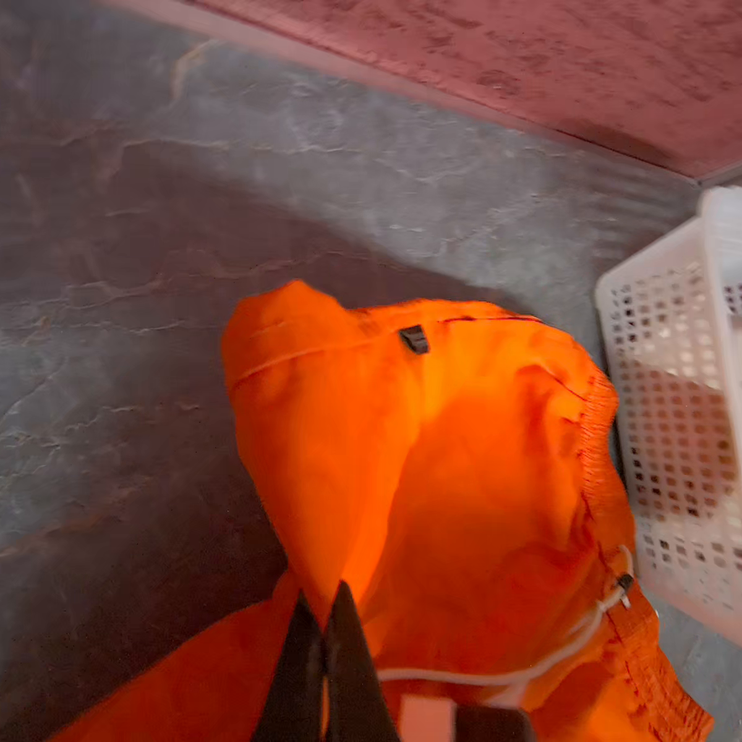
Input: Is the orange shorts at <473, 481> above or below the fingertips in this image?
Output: above
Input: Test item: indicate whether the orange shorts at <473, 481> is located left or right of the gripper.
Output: right
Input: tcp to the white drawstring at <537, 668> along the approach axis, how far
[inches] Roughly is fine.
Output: 4 in
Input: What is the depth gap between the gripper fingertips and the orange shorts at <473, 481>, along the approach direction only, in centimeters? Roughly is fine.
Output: 17 cm
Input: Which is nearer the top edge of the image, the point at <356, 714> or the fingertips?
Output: the fingertips
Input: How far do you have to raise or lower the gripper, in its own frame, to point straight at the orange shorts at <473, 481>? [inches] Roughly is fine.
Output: down by 4 in
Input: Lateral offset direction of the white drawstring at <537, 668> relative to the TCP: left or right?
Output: right
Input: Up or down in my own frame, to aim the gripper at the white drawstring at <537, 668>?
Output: down
